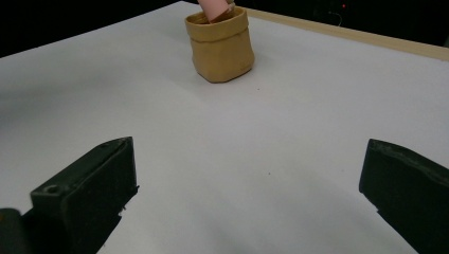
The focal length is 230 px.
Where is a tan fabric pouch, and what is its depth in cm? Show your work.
Location: (223, 55)
Edge pixels: (217, 24), (228, 81)
Size in pixels = sqrt((228 - 217)^2 + (81 - 24)^2) = 58 px
True size ≈ 7.3 cm
Distance = focal length * true size / size in pixels = 230 * 7.3 / 58 = 28.9 cm
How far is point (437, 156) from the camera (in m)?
0.19
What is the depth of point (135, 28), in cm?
51.0
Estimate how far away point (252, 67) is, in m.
0.33
